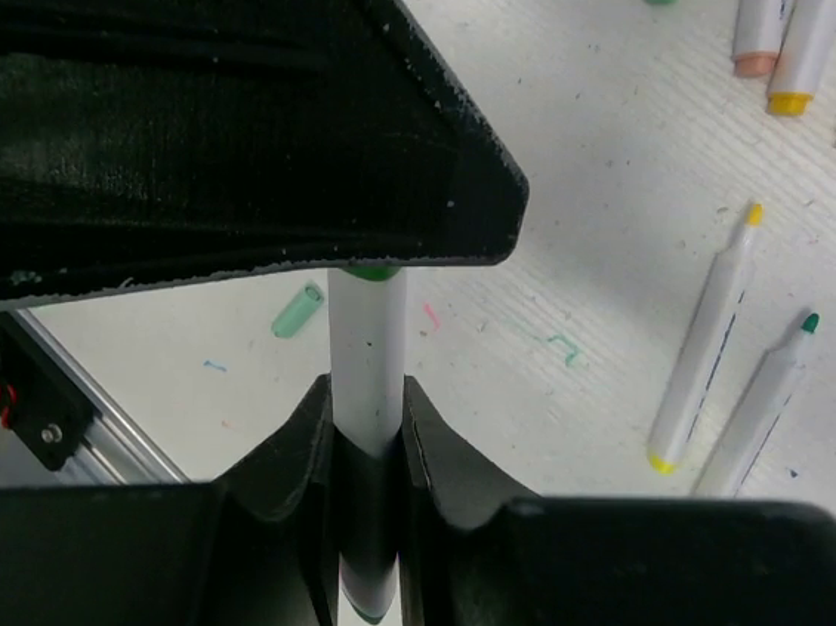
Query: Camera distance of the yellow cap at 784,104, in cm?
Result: about 19.5 centimetres
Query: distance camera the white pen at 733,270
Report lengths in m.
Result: about 0.213 metres
